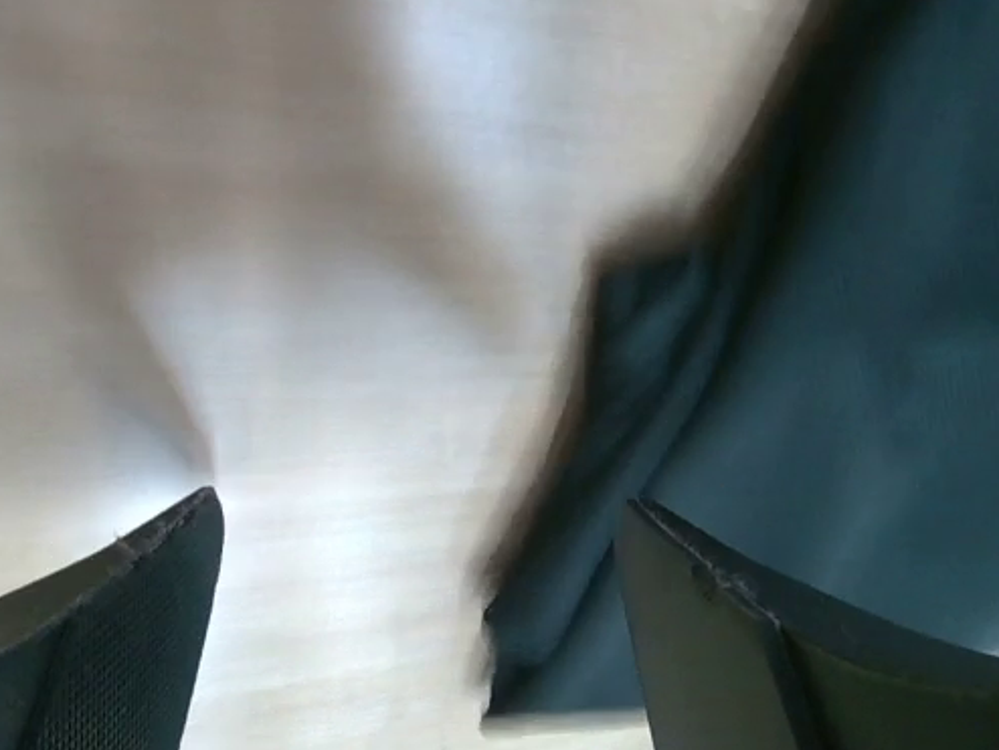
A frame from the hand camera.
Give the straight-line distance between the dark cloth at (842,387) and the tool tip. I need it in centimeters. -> Approximately 9.6 centimeters.
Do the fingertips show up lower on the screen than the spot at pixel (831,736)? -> No.
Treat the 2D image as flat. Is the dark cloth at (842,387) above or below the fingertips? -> Above.
